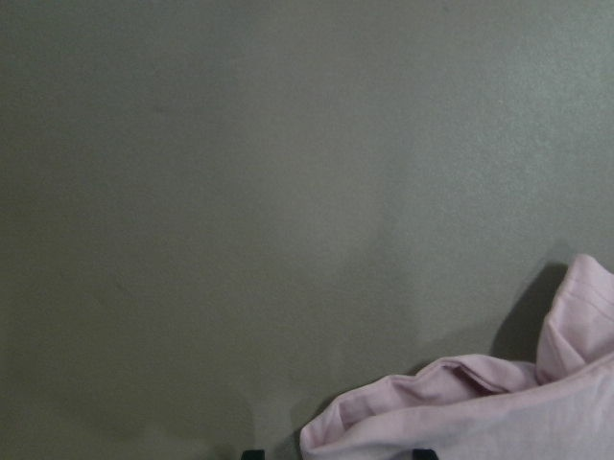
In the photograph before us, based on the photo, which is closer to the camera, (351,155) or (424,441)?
(424,441)

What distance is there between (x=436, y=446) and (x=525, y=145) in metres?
0.124

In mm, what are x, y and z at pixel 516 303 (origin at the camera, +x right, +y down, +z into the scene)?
(85, 29, 182)

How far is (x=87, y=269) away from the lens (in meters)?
0.161

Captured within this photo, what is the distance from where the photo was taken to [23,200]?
0.160 meters

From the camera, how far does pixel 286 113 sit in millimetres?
175

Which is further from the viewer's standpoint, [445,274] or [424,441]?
[445,274]

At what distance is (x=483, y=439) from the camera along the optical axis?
0.153 meters

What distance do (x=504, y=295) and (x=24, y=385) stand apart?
0.601 feet

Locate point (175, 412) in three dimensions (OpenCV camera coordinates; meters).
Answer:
(-0.048, 0.065, 0.161)

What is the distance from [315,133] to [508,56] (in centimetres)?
9.0

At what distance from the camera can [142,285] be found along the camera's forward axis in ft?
0.536

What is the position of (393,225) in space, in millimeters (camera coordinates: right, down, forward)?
(34, -3, 177)

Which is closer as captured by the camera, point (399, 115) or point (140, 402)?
point (140, 402)

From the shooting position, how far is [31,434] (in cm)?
15.5

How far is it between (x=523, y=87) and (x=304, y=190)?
0.340 feet

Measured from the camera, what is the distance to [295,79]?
176mm

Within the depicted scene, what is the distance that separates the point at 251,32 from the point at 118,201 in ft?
0.273

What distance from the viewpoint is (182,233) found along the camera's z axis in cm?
16.7

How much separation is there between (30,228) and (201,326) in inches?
2.78

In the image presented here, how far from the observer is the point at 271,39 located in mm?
176
